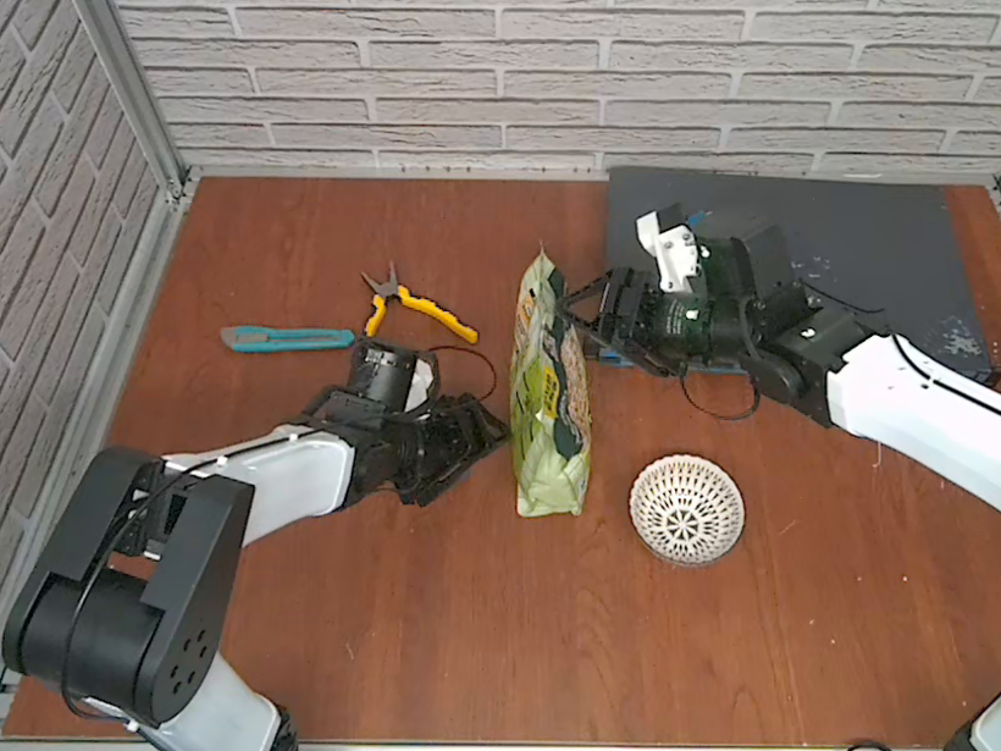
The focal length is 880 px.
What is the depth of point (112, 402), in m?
1.024
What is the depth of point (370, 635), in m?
0.848
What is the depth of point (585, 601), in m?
0.871
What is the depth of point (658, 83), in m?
1.154
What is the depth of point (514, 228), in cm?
118.2
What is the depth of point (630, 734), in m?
0.798
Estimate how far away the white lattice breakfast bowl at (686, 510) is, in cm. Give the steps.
Opposite edges: (647, 471), (726, 550)
True size ≈ 10.9 cm
Size in pixels = √((726 − 647)² + (550 − 471)²) = 112 px
Depth = focal length × true size / size in pixels = 880 × 10.9 / 112 = 85.6 cm
